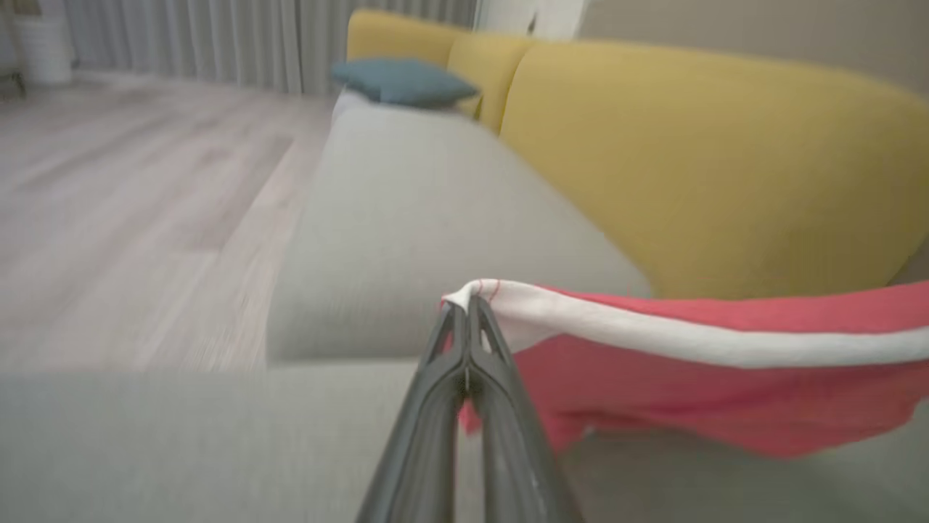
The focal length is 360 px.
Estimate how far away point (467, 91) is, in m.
1.461
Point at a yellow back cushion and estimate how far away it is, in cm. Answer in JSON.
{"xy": [740, 164], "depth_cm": 47.6}
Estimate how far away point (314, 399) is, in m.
0.252
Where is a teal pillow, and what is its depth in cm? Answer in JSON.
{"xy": [398, 80], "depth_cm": 132.0}
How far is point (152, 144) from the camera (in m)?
1.509
